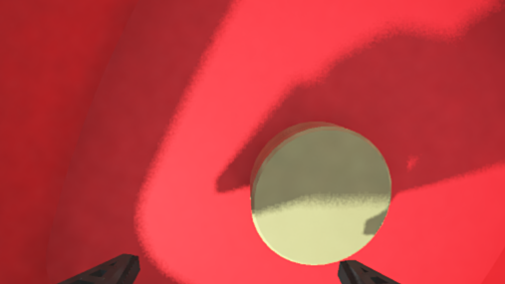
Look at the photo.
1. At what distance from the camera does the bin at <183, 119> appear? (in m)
0.125m
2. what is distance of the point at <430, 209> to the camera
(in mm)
136mm
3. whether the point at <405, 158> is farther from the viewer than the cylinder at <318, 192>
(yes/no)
yes
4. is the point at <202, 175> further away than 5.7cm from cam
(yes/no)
yes
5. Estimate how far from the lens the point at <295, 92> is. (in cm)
12.5cm
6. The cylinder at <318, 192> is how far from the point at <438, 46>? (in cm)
8.9cm
